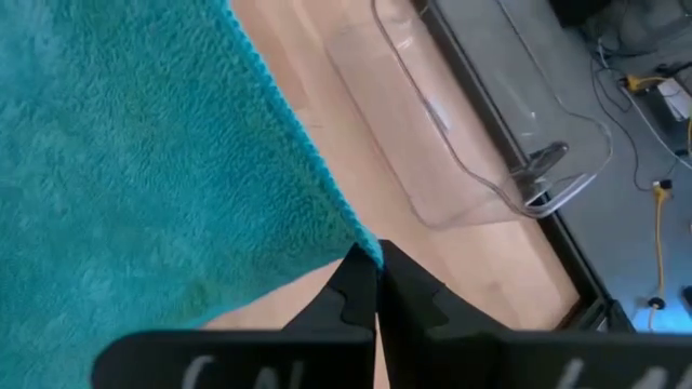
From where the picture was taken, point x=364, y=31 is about 37.8 centimeters away.
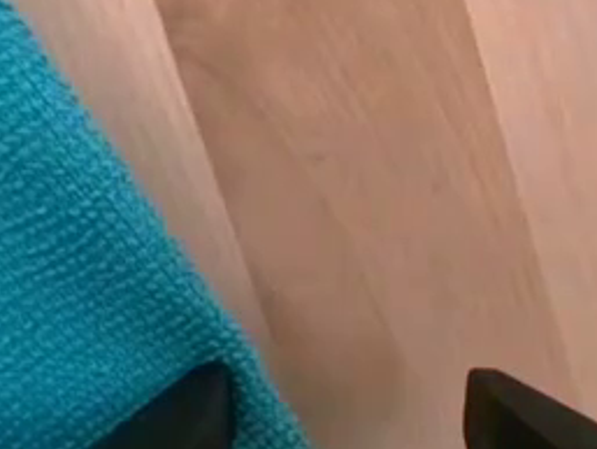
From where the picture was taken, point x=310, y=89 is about 11.4 centimeters away.
